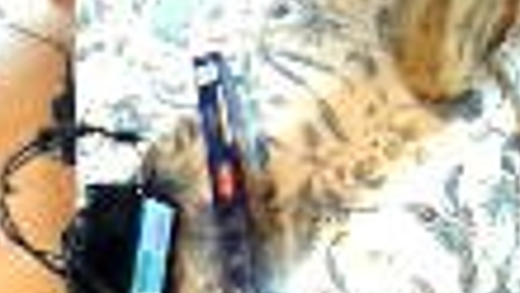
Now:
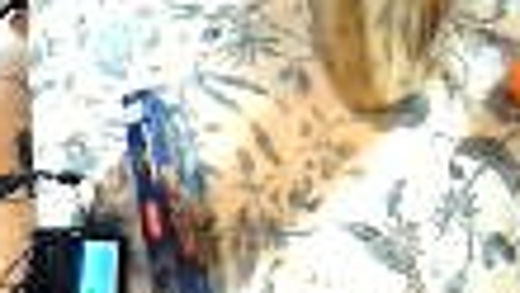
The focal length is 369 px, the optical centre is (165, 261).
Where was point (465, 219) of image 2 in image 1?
[514, 209]
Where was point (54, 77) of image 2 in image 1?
[104, 40]
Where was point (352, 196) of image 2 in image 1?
[413, 177]
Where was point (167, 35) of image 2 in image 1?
[231, 9]
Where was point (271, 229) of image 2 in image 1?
[334, 203]
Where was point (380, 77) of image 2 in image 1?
[447, 72]
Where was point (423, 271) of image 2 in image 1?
[475, 253]
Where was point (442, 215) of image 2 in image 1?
[494, 203]
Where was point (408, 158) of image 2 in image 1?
[465, 147]
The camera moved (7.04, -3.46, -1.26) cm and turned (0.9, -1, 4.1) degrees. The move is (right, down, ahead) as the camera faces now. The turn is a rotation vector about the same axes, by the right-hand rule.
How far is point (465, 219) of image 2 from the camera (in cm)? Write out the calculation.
Match in image 1: (514, 209)
Lens distortion: too large to triangulate
Depth by eye ~ 28.4 cm
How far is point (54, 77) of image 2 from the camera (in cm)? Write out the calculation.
Match in image 1: (104, 40)
Lens distortion: too large to triangulate
Depth by eye ~ 56.3 cm
